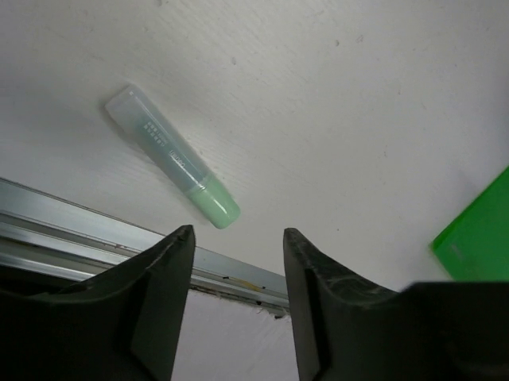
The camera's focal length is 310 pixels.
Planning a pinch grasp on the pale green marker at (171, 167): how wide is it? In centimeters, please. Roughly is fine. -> 2 centimeters
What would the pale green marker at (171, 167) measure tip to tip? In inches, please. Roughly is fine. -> 5 inches
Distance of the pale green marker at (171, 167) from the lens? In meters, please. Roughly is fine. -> 0.20 meters
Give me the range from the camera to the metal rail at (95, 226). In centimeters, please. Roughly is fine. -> 22 centimeters
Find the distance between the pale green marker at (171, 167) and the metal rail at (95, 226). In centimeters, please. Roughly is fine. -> 7 centimeters
